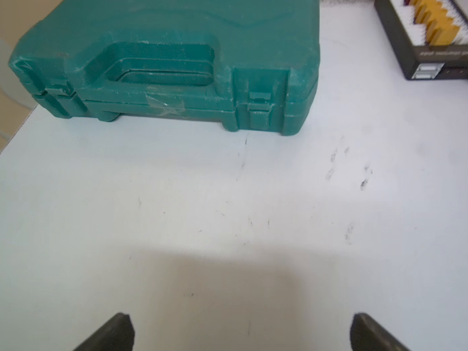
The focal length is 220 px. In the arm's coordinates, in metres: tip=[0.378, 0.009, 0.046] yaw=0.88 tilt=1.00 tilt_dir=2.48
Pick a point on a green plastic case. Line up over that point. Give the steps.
Green plastic case: pixel (220, 59)
Where the gripper would land: (245, 327)
Offset right in the picture ≈ -0.013 m
Offset up in the picture ≈ 0.149 m
Picture right, in the arm's axes = (cos(yaw), sin(yaw)) = (cos(0.88), sin(0.88)) = (0.637, 0.771)
Picture up, in the arm's axes = (-sin(yaw), cos(yaw)) = (-0.771, 0.637)
Move = offset right × picture right + offset up × picture up = -0.013 × (0.637, 0.771) + 0.149 × (-0.771, 0.637) = (-0.123, 0.085) m
New position = tip + move = (0.378, 0.009) + (-0.123, 0.085) = (0.255, 0.094) m
Distance to move = √((-0.123)² + 0.085²) = 0.150 m
Lined up before the move (within 0.02 m)? 0.150 ≥ 0.02, so no
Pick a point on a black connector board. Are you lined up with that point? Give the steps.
Black connector board: pixel (439, 45)
Where the gripper would land: (245, 327)
Offset right in the picture ≈ 0.179 m
Offset up in the picture ≈ 0.206 m
Picture right, in the arm's axes = (cos(yaw), sin(yaw)) = (cos(0.88), sin(0.88)) = (0.637, 0.771)
Picture up, in the arm's axes = (-sin(yaw), cos(yaw)) = (-0.771, 0.637)
Move = offset right × picture right + offset up × picture up = 0.179 × (0.637, 0.771) + 0.206 × (-0.771, 0.637) = (-0.045, 0.269) m
New position = tip + move = (0.378, 0.009) + (-0.045, 0.269) = (0.333, 0.278) m
Distance to move = √((-0.045)² + 0.269²) = 0.273 m
Lined up (within 0.02 m)? 0.273 ≥ 0.02, so no
